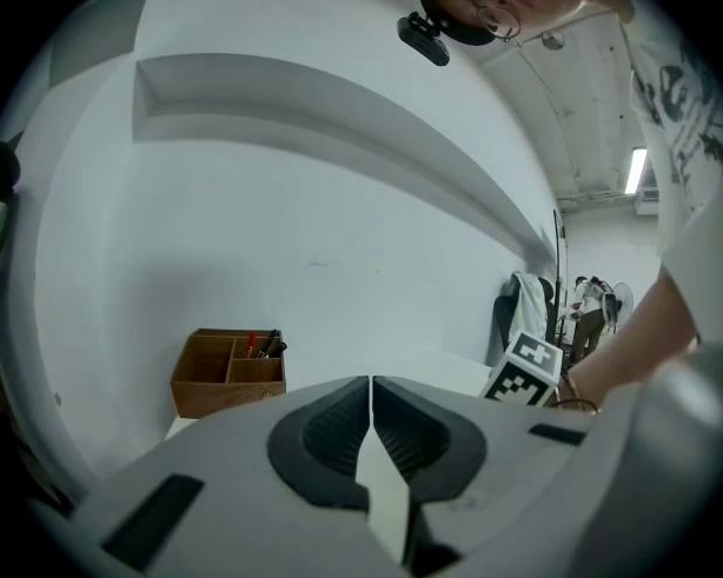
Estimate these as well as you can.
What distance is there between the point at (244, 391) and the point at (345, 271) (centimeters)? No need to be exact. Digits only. 35
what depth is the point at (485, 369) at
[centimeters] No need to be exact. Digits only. 50
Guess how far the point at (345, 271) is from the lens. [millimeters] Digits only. 475
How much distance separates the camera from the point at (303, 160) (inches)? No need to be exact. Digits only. 16
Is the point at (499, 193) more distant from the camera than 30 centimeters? Yes.
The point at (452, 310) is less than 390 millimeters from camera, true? No.
